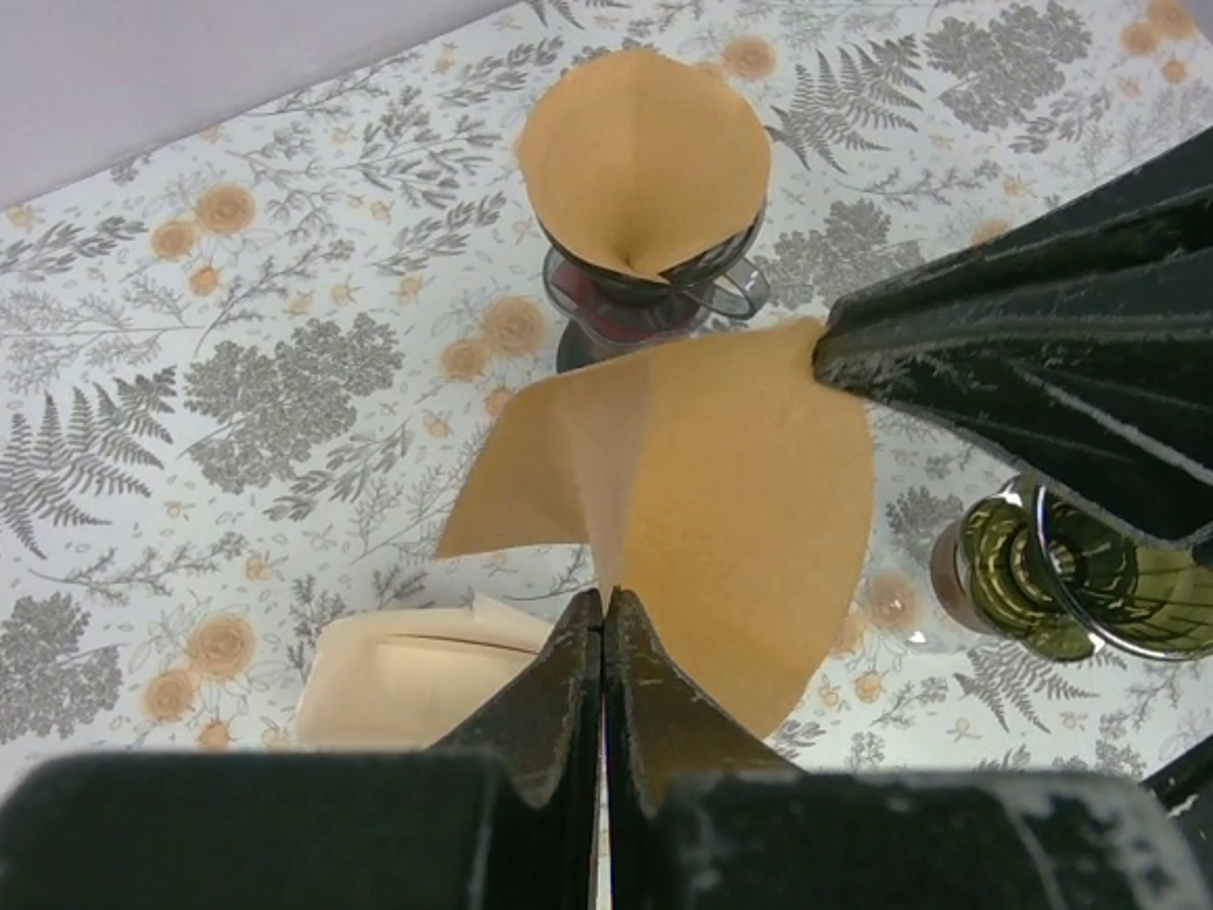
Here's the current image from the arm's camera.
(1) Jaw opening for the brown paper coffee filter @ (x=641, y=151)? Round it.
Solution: approximately 11 cm
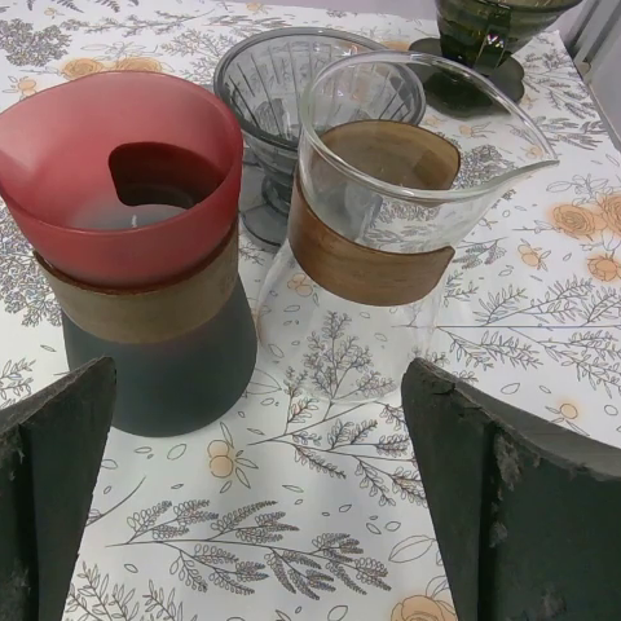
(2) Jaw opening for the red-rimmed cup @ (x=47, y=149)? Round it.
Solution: approximately 7 cm
